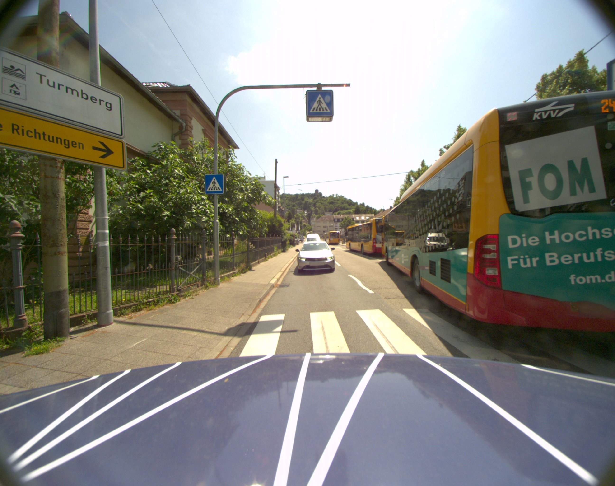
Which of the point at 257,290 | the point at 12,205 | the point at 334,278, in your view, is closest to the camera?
the point at 12,205

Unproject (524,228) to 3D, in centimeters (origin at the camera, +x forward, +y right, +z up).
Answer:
(257, 257, 20)

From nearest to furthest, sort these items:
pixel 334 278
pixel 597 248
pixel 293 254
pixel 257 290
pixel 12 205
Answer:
1. pixel 597 248
2. pixel 12 205
3. pixel 257 290
4. pixel 334 278
5. pixel 293 254

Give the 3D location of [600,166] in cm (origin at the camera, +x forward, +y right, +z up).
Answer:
(230, 311, 84)

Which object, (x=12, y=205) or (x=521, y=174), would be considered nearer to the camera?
(x=521, y=174)

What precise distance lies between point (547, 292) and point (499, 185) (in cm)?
130

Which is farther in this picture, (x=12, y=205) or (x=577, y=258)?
(x=12, y=205)

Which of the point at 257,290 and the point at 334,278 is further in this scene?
the point at 334,278

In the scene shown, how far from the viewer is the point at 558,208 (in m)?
2.40

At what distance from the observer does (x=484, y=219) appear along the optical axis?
263 centimetres

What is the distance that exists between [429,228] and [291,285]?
5160 mm

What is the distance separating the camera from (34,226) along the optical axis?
356 centimetres

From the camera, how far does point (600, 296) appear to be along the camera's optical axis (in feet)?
7.64

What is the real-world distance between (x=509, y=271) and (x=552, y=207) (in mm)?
834

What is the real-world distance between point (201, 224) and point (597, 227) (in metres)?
8.44

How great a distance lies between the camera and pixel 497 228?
8.32 feet

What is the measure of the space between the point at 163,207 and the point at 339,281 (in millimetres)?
6565

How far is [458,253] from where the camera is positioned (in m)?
3.23

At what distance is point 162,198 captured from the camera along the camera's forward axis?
786 centimetres

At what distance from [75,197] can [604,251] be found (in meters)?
7.72

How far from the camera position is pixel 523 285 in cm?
249

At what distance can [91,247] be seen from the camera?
11.4 ft

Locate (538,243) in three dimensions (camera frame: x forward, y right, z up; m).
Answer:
(2.45, 2.60, 0.02)
